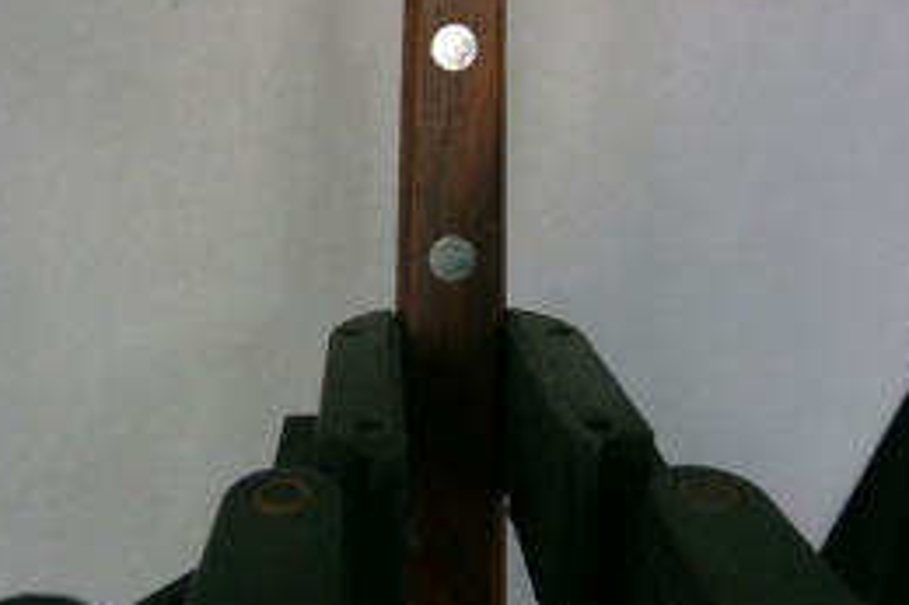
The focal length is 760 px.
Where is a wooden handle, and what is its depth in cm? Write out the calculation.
Position in the image: (452, 148)
Endpoints: (406, 335), (493, 335)
Span in pixels = 493 - 406 = 87 px
True span ≈ 1.0 cm
Distance from the camera = focal length * true span / span in pixels = 760 * 1.0 / 87 = 8.7 cm
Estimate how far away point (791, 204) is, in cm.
13.3
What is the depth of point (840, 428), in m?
0.135
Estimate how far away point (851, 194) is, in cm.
13.4
